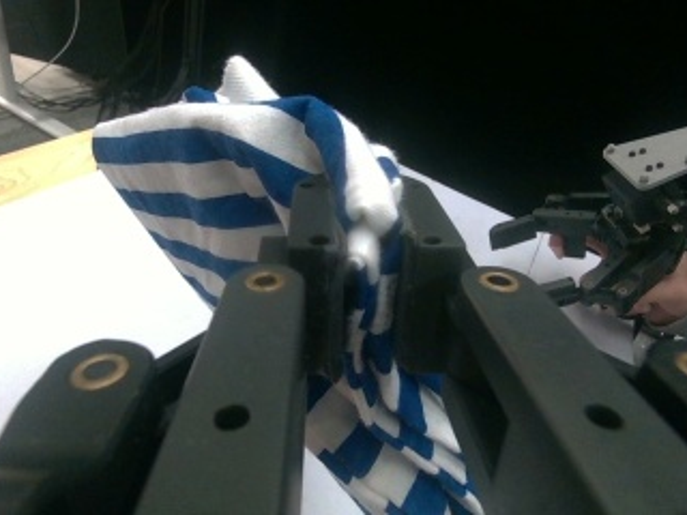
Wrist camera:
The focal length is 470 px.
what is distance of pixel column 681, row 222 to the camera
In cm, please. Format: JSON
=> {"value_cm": 33.8}
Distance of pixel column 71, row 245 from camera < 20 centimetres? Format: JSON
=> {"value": false}
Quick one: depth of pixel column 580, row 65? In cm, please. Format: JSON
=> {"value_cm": 103.8}
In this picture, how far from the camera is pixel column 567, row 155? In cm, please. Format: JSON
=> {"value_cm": 111.2}
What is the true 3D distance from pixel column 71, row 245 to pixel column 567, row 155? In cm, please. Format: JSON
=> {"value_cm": 108.4}
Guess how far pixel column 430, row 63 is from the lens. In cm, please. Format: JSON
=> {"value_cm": 117.8}
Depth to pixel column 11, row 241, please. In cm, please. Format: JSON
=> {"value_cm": 33.8}
